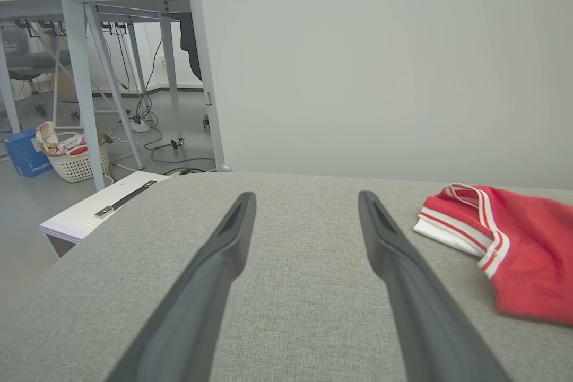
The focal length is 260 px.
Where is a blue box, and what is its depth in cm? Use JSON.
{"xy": [25, 154], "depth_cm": 118.4}
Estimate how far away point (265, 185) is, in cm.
43.8
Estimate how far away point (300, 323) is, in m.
0.224
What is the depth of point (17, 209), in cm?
101.7
